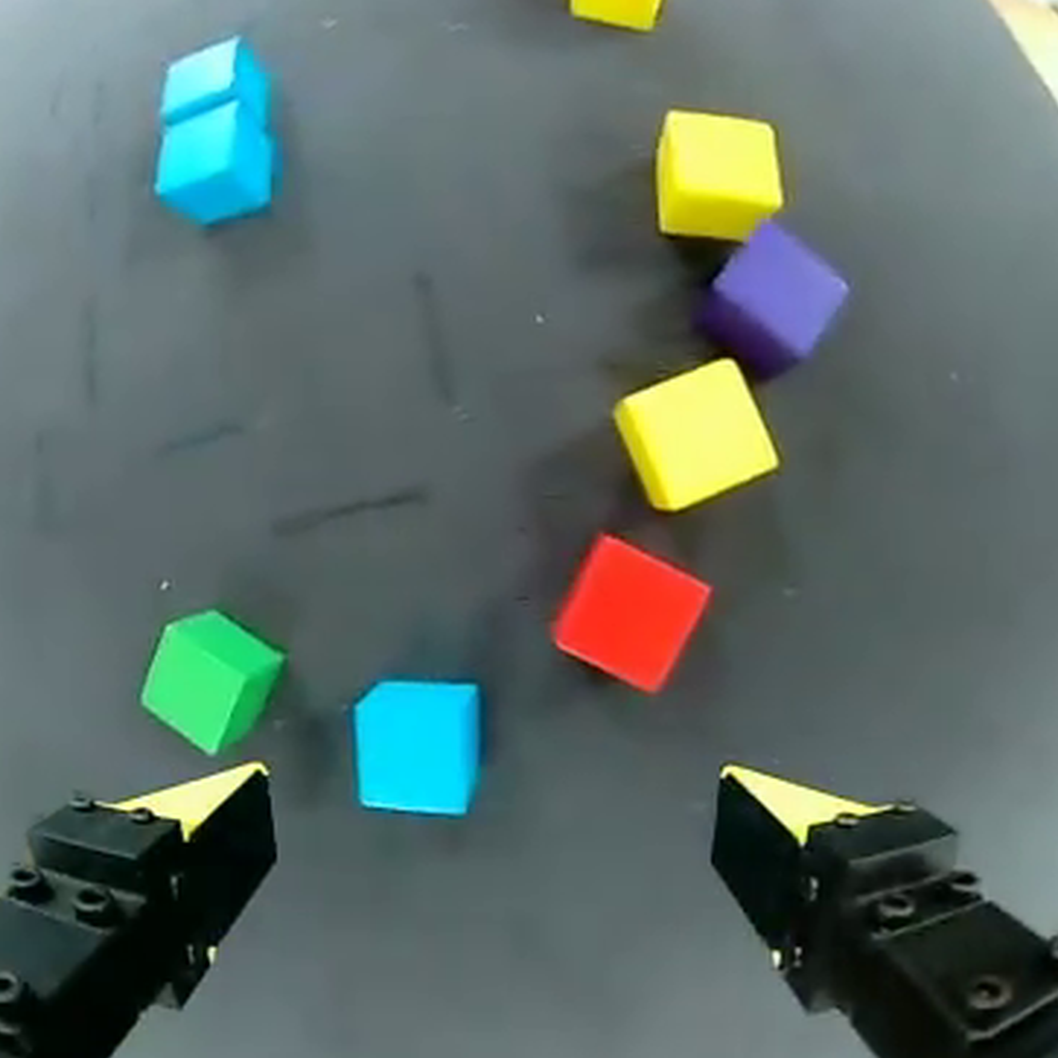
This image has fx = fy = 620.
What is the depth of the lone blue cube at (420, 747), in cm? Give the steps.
Actual size ≈ 3.4 cm
Endpoints: (354, 747), (479, 747)
Apparent size = 479 - 354 = 125 px
Distance = focal length * actual size / apparent size = 620 * 3.4 / 125 = 16.9 cm
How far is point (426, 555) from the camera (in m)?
0.181
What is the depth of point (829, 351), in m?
0.164
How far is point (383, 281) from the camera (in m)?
0.178
